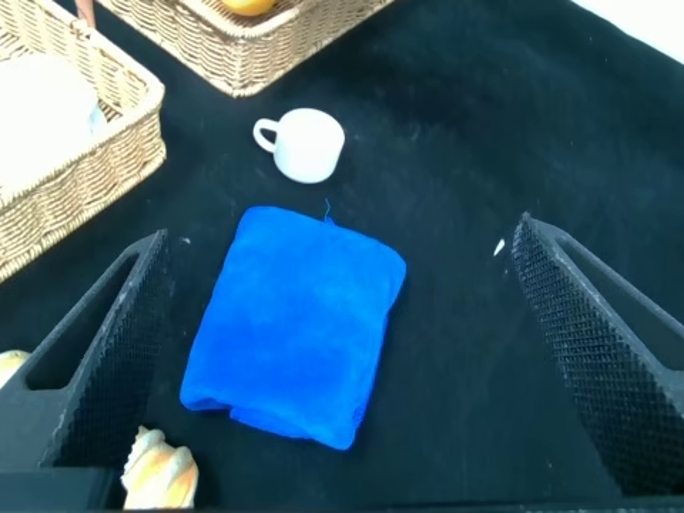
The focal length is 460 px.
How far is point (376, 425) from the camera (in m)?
0.30
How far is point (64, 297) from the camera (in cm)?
30.7
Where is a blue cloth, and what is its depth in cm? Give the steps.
Pixel: (294, 325)
Edges: (211, 300), (379, 350)
Apparent size = sqrt((379 - 211)^2 + (350 - 300)^2) = 175 px
Real size ≈ 11.4 cm
Distance from the camera = focal length * real size / apparent size = 460 * 11.4 / 175 = 30.0 cm
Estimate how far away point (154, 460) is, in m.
0.24
